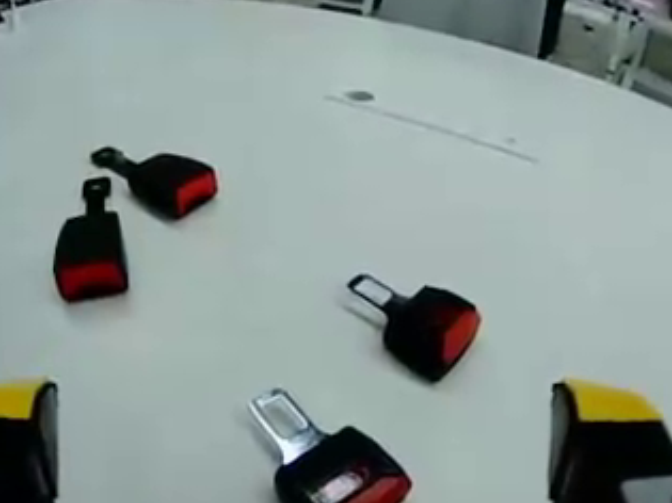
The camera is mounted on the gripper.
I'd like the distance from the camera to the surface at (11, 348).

It's 22.8 cm away.

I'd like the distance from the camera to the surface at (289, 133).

It's 49.2 cm away.

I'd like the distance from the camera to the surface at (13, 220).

It's 31.9 cm away.

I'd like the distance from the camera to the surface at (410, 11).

It's 108.8 cm away.

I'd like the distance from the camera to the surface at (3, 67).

It's 64.8 cm away.

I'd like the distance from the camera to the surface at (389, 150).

It's 48.5 cm away.

